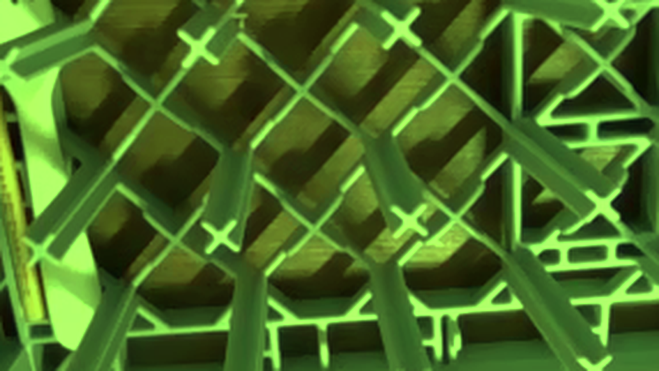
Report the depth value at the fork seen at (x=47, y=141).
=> It's 266 mm away.
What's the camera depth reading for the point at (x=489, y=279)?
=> That's 312 mm.
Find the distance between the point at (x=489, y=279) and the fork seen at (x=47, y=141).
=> Roughly 182 mm.
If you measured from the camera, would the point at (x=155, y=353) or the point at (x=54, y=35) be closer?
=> the point at (x=54, y=35)
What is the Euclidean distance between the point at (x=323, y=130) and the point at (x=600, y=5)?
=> Looks like 127 mm.
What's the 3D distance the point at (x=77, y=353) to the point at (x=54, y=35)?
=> Somewhere around 106 mm.
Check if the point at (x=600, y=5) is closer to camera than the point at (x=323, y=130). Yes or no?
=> Yes
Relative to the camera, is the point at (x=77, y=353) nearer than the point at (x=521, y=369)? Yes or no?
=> Yes
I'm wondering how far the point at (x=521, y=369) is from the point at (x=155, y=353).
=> The distance is about 154 mm.
